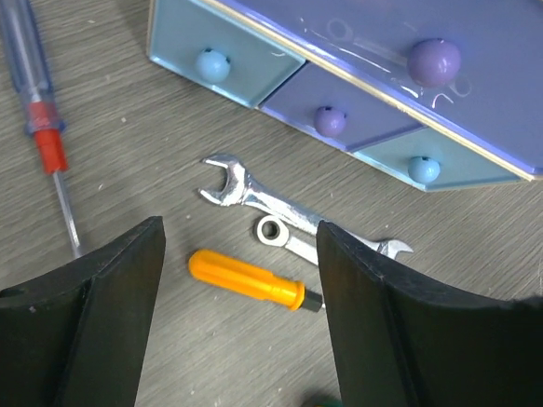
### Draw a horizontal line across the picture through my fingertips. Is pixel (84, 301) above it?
No.

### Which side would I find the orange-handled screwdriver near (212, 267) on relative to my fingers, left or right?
Left.

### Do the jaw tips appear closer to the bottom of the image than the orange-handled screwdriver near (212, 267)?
No.

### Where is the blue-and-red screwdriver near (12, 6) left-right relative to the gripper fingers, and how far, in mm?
Left: 123 millimetres.

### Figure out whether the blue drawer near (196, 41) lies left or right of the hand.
Left.

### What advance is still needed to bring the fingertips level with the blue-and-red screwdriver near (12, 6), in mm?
114 millimetres.

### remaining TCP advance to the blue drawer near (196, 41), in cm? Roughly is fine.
10 centimetres.

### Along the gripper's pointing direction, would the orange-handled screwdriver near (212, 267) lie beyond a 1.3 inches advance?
No.

